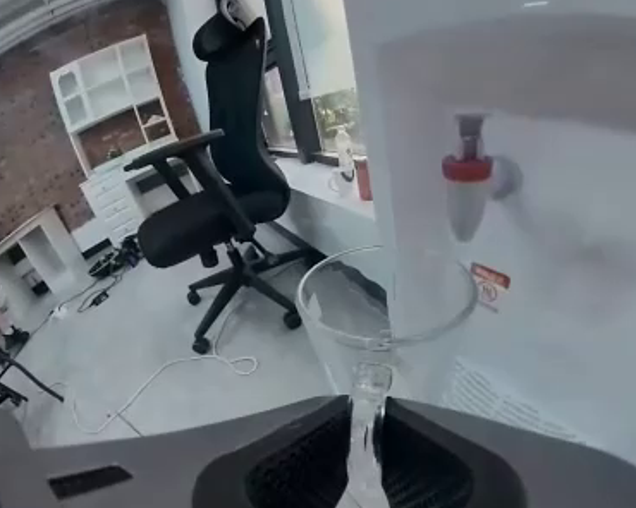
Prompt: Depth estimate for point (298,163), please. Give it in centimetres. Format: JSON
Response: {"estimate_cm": 160.5}

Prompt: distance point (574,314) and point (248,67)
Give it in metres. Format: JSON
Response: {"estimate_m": 1.051}

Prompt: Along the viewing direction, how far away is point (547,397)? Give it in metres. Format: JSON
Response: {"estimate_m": 0.153}

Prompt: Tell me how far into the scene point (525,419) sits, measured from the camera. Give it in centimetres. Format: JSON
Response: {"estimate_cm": 17.6}

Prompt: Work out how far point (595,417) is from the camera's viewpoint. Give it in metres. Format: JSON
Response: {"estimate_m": 0.109}

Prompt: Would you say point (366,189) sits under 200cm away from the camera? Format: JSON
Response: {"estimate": true}

